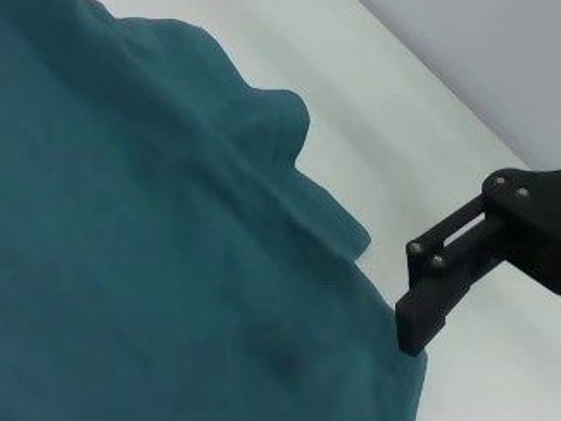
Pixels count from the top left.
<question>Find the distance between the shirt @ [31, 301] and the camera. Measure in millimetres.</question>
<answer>I'd estimate 348 millimetres.</answer>
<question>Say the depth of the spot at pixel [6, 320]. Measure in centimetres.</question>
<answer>It's 33 centimetres away.</answer>
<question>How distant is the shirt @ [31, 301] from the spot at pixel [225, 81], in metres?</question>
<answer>0.21 metres or so.</answer>
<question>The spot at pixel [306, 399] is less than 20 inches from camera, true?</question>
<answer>yes</answer>
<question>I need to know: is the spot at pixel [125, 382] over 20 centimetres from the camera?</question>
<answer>yes</answer>
